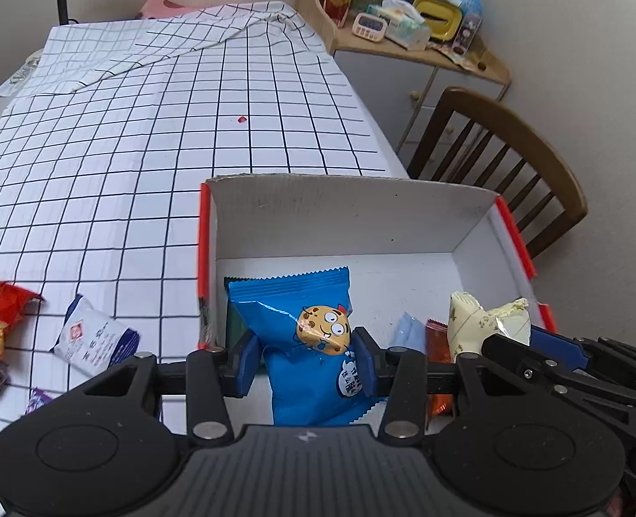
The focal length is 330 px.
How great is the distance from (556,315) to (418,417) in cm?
99.4

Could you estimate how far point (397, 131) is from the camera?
869 mm

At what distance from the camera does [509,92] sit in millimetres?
794

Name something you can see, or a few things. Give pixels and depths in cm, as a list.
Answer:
- white checked cloth [135, 162]: 35.6 cm
- blue cookie packet [306, 336]: 12.3 cm
- light blue packet [408, 336]: 28.9 cm
- yellow packet [480, 323]: 17.0 cm
- white-blue packet [92, 340]: 22.6 cm

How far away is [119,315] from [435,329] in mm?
296

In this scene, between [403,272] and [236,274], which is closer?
[236,274]

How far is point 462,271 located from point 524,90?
0.79 metres

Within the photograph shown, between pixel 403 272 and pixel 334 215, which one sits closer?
pixel 334 215

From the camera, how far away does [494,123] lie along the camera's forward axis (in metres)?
0.64

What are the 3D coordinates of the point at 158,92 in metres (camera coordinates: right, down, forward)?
(-0.262, -0.275, 0.442)

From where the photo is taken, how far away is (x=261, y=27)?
0.58 m

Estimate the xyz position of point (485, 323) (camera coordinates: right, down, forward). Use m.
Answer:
(0.096, 0.037, 0.167)

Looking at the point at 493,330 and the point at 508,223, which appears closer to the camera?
the point at 493,330

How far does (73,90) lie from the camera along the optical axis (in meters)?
0.41

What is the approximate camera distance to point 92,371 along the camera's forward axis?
21.3 cm

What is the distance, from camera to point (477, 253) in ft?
1.07

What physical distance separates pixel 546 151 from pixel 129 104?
2.777ft

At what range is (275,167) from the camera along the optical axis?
39.3cm
